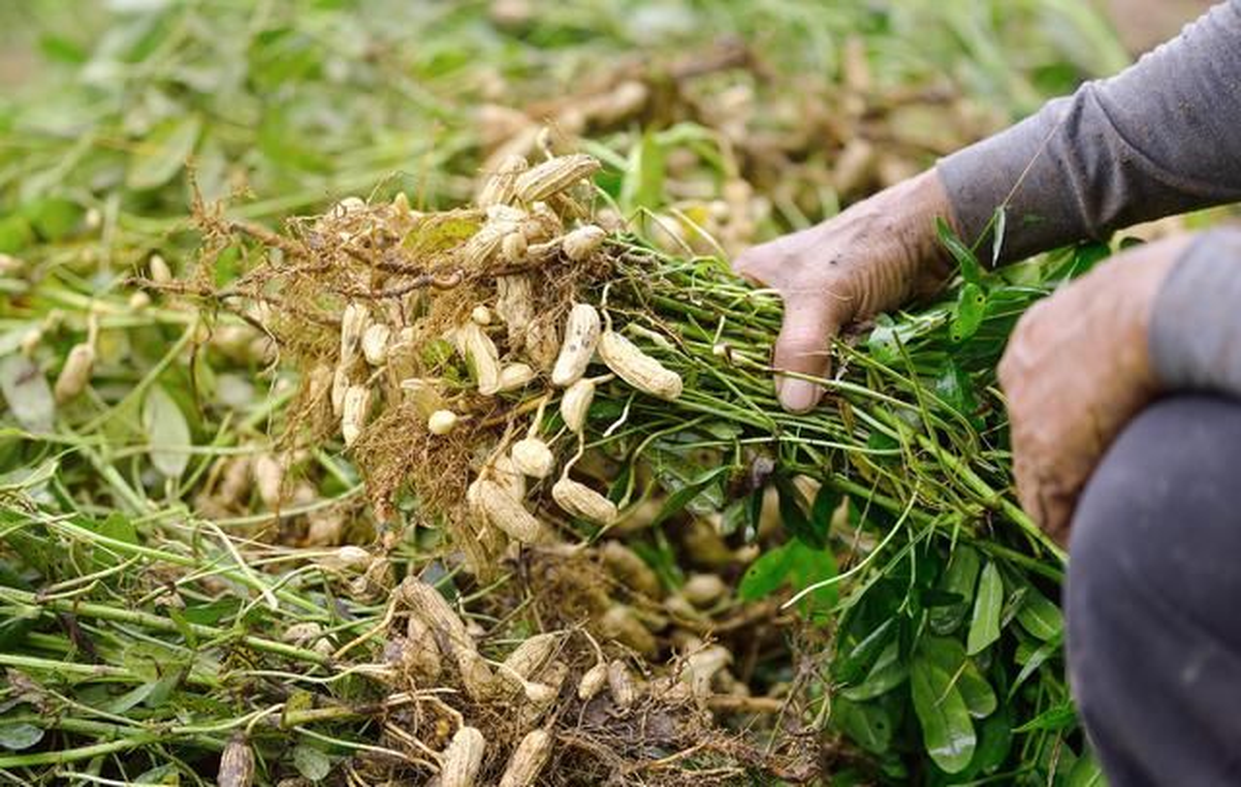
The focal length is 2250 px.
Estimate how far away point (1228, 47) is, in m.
0.83
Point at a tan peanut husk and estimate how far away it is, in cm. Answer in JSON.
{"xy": [450, 634], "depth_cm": 82.3}
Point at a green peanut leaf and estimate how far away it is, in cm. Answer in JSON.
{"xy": [941, 716], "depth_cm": 84.5}
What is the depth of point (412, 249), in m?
0.83
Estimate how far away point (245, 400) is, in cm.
100.5
